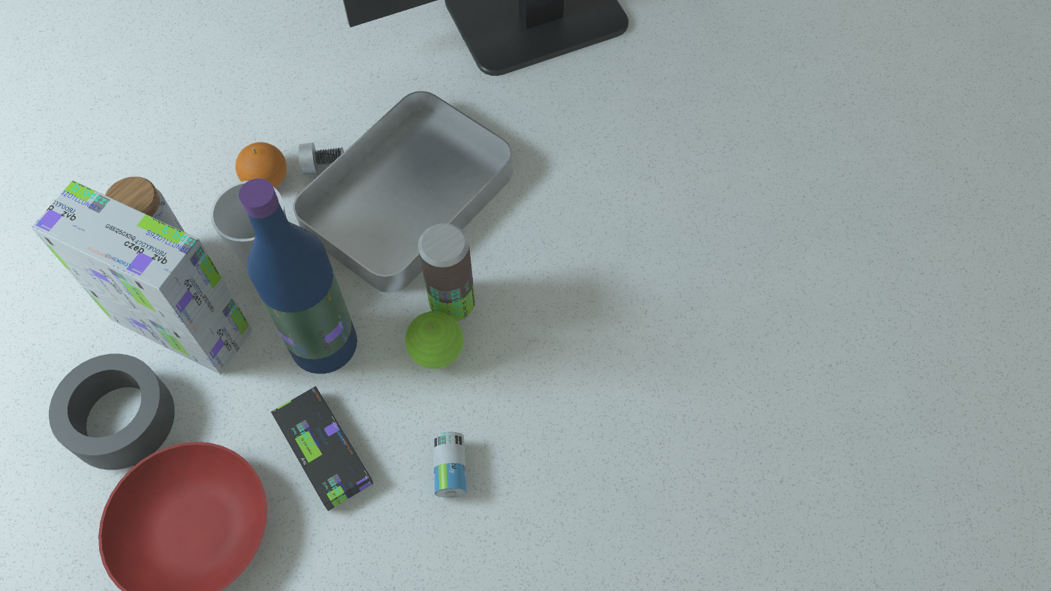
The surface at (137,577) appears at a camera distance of 0.94 metres.
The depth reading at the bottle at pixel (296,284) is 0.90 metres.
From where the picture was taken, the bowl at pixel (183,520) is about 0.98 metres away.
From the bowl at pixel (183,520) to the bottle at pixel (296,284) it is 0.29 metres.
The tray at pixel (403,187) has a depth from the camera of 1.18 metres.
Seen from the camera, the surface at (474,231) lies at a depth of 1.15 metres.
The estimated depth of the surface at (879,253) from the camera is 1.13 metres.
